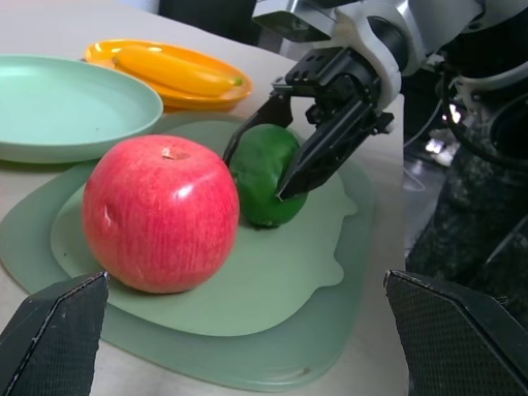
Looking at this photo, what's the depth of the apple near (161, 195)?
(A) 97 millimeters (B) 172 millimeters (C) 54 millimeters
-> B
Before I do anything, I need to know how wide the apple near (161, 195) is.
(A) 188 millimeters (B) 117 millimeters (C) 73 millimeters (D) 45 millimeters
-> C
From the camera, how far is the yellow-orange plate near (99, 54)?
(A) 466 millimeters (B) 225 millimeters
-> A
Distance between the apple near (161, 195) and the yellow-orange plate near (99, 54) please
(A) 373 millimeters (B) 604 millimeters (C) 231 millimeters
-> A
